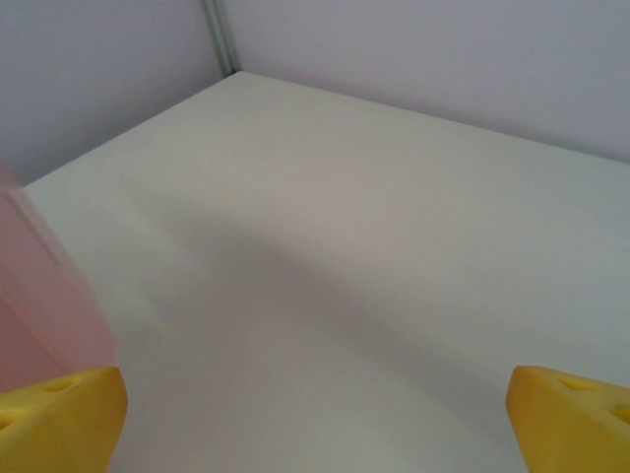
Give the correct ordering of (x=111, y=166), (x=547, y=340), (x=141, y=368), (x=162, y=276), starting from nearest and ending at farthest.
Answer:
(x=547, y=340) → (x=141, y=368) → (x=162, y=276) → (x=111, y=166)

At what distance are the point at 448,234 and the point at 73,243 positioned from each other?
0.453 metres

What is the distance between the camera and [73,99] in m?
0.663

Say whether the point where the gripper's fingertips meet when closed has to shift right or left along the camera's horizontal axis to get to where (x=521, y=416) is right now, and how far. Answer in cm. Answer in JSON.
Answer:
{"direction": "right", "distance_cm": 4.7}

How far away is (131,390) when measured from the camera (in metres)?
0.329

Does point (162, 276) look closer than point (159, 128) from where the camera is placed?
Yes

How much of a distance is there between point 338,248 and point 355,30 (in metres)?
0.391

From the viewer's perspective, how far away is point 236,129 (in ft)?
2.049

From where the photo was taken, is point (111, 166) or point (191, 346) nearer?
point (191, 346)

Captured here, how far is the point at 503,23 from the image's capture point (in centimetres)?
46.2

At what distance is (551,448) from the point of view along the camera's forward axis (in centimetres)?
7.9

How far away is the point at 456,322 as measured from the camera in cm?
32.9

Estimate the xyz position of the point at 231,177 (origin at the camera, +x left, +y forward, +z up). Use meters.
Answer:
(0.117, 0.530, 0.080)

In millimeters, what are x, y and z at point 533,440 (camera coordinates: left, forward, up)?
(-48, 85, -46)

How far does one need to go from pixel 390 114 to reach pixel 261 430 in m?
0.469

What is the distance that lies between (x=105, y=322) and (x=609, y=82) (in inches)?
23.66

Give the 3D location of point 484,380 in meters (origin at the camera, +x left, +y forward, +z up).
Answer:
(-0.128, 0.292, -0.111)

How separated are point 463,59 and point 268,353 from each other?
457mm

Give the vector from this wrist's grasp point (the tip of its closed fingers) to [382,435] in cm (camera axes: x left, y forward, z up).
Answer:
(-4.6, 18.3, -10.8)

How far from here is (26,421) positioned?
0.216 feet

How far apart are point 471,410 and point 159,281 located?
1.062 ft

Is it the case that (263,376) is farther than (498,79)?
No

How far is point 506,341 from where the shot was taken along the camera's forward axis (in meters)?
0.311

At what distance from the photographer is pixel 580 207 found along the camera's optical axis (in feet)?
1.305

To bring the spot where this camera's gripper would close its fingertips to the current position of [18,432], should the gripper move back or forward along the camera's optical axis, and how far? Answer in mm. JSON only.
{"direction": "back", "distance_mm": 31}

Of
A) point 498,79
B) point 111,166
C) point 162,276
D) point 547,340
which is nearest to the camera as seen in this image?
point 547,340

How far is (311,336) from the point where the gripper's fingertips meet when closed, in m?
0.254
